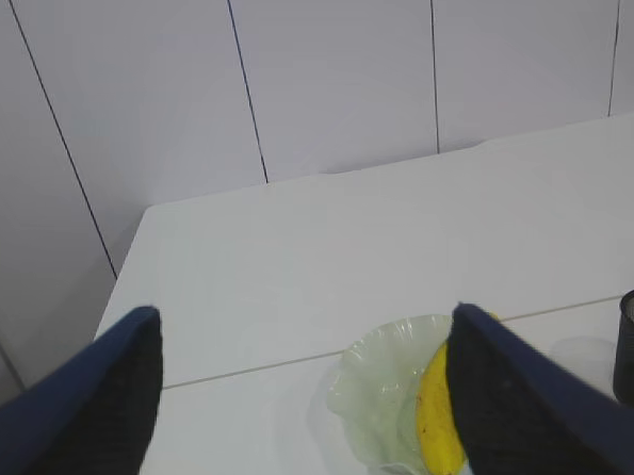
gripper has to go left to reach the banana near (443, 453)? (yes/no)
Answer:
no
Give me the range from the camera to the banana near (443, 453).
Answer:
Approximately 18 inches.
